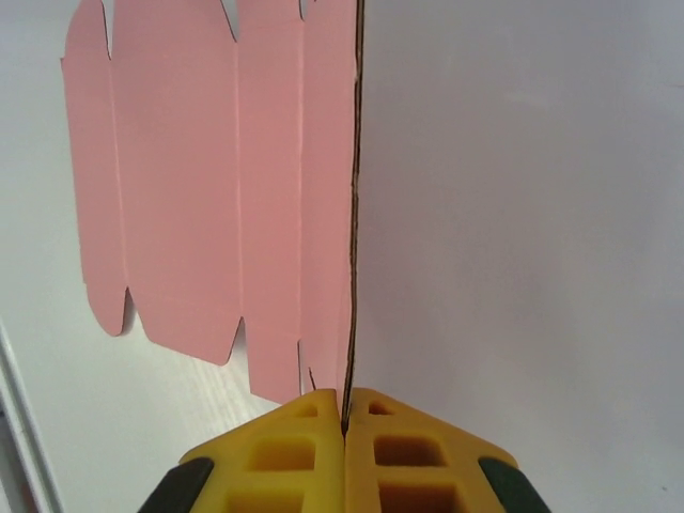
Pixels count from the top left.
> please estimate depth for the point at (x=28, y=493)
Around 28.7 cm.
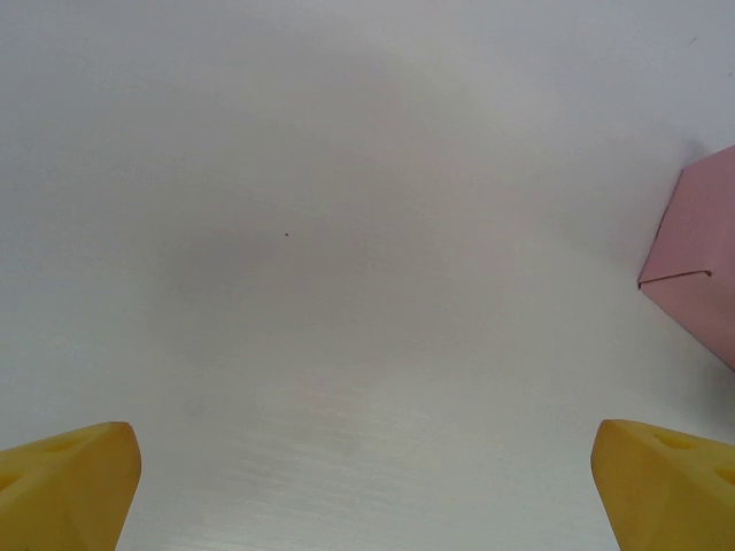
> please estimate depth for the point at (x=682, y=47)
Around 32.8 cm.
